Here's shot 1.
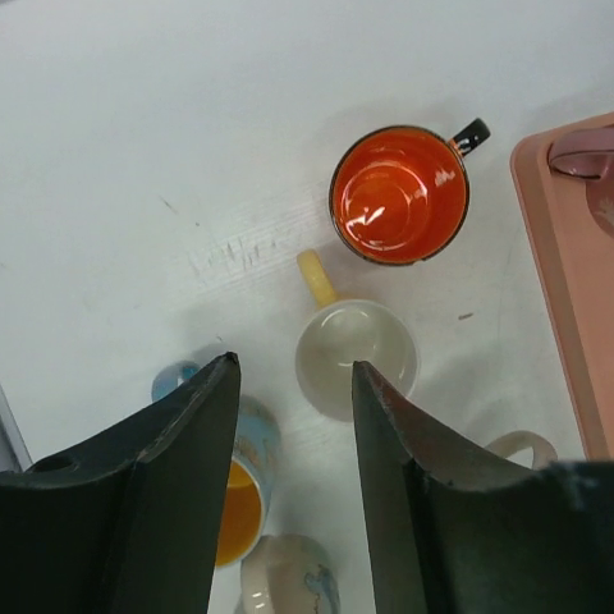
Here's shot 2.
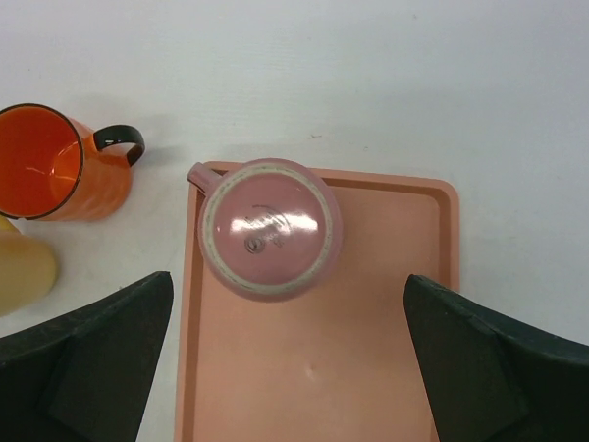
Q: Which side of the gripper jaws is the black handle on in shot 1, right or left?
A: right
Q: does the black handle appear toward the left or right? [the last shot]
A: left
